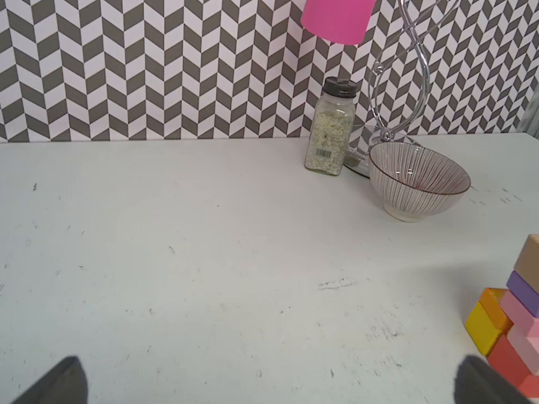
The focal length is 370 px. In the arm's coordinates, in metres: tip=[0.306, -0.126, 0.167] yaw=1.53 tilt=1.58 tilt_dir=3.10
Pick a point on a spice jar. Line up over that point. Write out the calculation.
Spice jar: pixel (331, 127)
Going straight down, the gripper lands: below the image
Offset right in the image: about 0.102 m
Offset up in the image: about 0.384 m
Image right, in the arm's axes = (cos(yaw), sin(yaw)) = (cos(1.53), sin(1.53)) = (0.041, 0.999)
Image up, in the arm's axes = (-sin(yaw), cos(yaw)) = (-0.999, 0.041)
Move = offset right * image right + offset up * image up = 0.102 * (0.041, 0.999) + 0.384 * (-0.999, 0.041) = (-0.379, 0.118) m
New position = tip + move = (0.306, -0.126) + (-0.379, 0.118) = (-0.073, -0.008) m
Length of the move = sqrt((-0.379)^2 + 0.118^2) = 0.397 m
Lined up already (within 0.02 m)? 0.397 >= 0.02, so no
